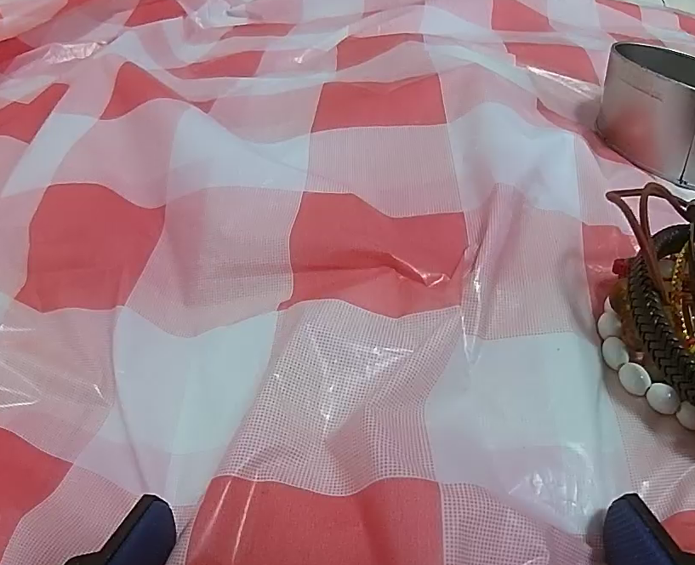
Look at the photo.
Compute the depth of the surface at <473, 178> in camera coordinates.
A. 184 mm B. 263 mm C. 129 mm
A
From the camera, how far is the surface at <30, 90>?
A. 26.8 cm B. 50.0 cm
A
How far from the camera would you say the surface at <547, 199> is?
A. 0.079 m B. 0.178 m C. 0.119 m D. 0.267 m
B
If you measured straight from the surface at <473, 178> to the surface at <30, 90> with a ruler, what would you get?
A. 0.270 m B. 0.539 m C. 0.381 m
A
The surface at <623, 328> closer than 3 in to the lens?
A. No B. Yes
A
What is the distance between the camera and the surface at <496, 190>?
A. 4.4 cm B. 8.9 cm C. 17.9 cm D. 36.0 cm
C
